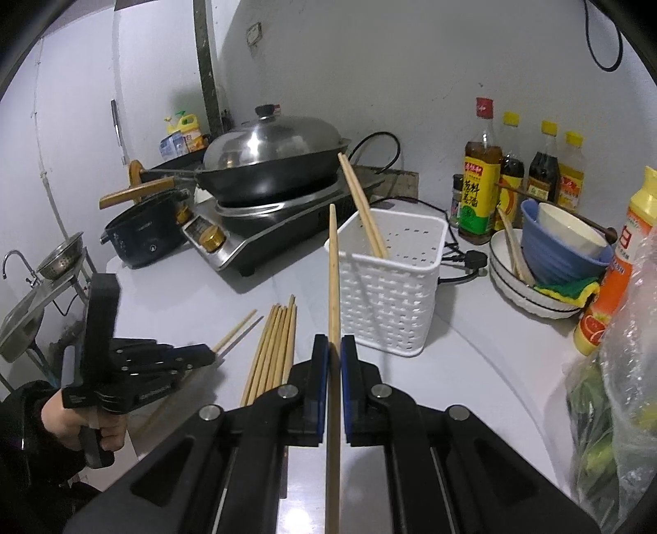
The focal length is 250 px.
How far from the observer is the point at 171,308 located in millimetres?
361

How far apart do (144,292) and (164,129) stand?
3.068 ft

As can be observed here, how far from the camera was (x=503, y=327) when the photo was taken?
255mm

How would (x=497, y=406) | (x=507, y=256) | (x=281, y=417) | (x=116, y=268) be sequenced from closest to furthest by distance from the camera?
(x=281, y=417) → (x=497, y=406) → (x=507, y=256) → (x=116, y=268)

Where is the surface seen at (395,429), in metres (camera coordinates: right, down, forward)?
(0.018, 0.044, 0.061)

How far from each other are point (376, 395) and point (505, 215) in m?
0.422

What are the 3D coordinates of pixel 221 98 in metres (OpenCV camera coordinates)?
(-0.520, -0.826, 0.882)

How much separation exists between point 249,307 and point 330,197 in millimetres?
234

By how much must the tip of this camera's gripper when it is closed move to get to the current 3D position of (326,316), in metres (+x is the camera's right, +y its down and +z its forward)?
(-0.008, 0.017, 0.186)

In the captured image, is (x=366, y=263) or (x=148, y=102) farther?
(x=148, y=102)

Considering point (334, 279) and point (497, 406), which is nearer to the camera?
point (334, 279)

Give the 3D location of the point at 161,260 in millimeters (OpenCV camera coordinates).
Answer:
(-417, -35, 516)

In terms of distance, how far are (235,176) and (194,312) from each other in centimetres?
22.4

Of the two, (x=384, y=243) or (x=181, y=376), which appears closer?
(x=181, y=376)

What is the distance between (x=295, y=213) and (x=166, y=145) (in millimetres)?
875

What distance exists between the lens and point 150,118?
0.779m

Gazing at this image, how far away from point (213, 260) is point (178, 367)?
0.181 m

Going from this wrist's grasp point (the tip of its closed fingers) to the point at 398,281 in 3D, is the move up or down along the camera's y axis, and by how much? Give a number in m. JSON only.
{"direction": "up", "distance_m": 0.031}

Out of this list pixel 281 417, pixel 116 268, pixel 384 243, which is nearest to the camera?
pixel 281 417

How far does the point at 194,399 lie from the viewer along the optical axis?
22.7 cm

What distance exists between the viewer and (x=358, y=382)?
85 mm

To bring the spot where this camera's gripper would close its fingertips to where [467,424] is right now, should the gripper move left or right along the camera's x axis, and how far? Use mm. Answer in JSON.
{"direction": "right", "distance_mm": 40}

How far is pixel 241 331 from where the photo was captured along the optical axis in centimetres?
30.8

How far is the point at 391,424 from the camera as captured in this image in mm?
64

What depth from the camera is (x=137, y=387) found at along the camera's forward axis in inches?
5.56

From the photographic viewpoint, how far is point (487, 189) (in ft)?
1.120

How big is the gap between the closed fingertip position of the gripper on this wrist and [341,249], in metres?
0.132
